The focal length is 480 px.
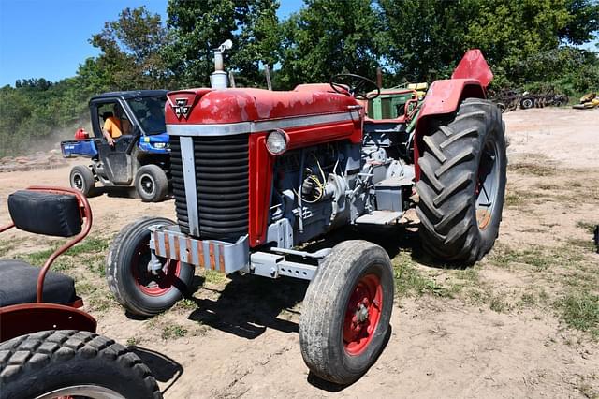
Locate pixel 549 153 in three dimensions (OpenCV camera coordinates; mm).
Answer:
(5668, -1049, 10906)

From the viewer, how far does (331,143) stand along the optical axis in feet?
13.0

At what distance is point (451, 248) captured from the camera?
158 inches

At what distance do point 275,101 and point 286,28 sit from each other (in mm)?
25846

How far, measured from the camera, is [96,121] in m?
9.38

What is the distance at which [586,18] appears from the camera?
33375 mm

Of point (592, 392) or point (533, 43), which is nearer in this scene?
point (592, 392)

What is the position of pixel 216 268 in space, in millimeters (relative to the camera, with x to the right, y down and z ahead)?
(-511, 425, 2975)

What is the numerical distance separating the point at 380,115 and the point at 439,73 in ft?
74.5

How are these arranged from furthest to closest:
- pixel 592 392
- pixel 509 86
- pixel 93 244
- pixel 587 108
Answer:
pixel 509 86 → pixel 587 108 → pixel 93 244 → pixel 592 392

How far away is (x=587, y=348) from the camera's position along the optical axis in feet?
9.84

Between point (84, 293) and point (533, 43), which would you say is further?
point (533, 43)

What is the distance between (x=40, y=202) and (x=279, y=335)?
1887mm

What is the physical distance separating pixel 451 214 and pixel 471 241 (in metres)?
0.43

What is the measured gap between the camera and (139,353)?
322 cm

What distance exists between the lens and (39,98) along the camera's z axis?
36.8 m

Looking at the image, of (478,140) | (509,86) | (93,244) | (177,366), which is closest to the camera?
(177,366)

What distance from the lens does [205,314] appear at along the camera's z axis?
3.77 meters

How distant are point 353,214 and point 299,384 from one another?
1826mm

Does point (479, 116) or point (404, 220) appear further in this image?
point (404, 220)

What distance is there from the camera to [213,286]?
431 cm

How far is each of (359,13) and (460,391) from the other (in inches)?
1039

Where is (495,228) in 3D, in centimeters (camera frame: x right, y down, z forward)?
(196, 29, 482)
